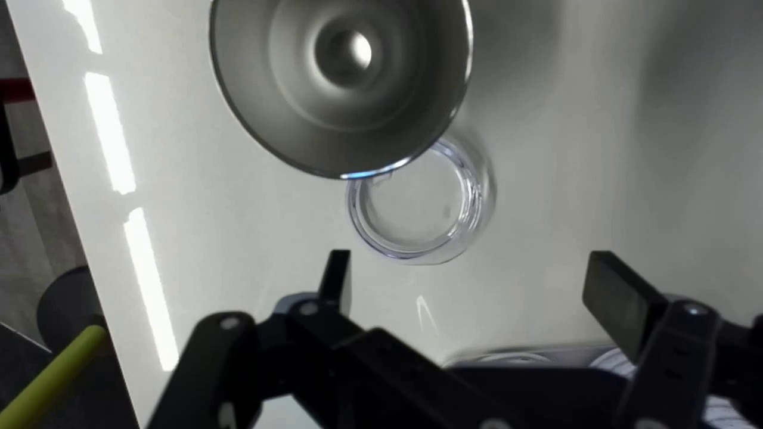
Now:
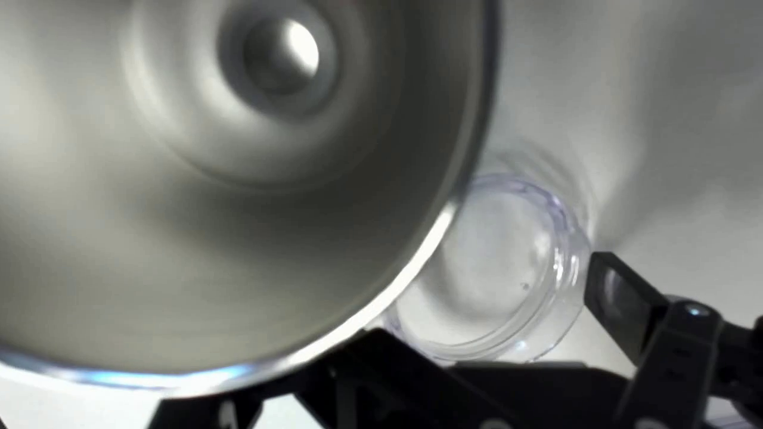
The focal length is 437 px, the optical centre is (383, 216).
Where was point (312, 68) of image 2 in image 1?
[366, 64]
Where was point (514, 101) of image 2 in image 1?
[480, 105]
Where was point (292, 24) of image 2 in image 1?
[359, 36]
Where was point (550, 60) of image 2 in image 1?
[505, 84]
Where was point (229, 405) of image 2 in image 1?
on the gripper
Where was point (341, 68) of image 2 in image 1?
[383, 67]
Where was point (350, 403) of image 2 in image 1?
on the gripper
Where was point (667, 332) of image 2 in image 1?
on the gripper
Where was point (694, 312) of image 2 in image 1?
on the gripper
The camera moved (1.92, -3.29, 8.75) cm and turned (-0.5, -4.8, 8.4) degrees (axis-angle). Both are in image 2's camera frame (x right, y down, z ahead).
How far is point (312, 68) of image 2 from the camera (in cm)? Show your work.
Match in image 1: (366, 64)
Lens distortion: small
Corrected for the turn = (366, 64) rotated by (0.5, 4.8, -8.4) degrees = (380, 61)
Disparity in x = 380 − 312 = 68 px
Pixels from centre = 380 − 383 = -3 px
Depth = (focal length × move right − pixels from centre × move ahead) ÷ disparity = (437 × 1.92 − (-3) × 8.75) ÷ 68 = (839.04 − (-26.25)) ÷ 68 = 865.29 ÷ 68 = 12.7 cm
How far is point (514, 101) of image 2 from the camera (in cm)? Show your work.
Match in image 1: (480, 105)
Lens distortion: small
Corrected for the turn = (480, 105) rotated by (0.5, 4.8, -8.4) degrees = (501, 83)
Disparity in y = 83 − 101 = -18 px
Pixels from centre = 83 − 216 = -133 px
Depth = (focal length × move down − pixels from centre × move ahead) ÷ disparity = (437 × (-3.29) − (-133) × 8.75) ÷ (-18) = (-1437.73 − (-1163.75)) ÷ (-18) = -273.98 ÷ (-18) = 15.2 cm
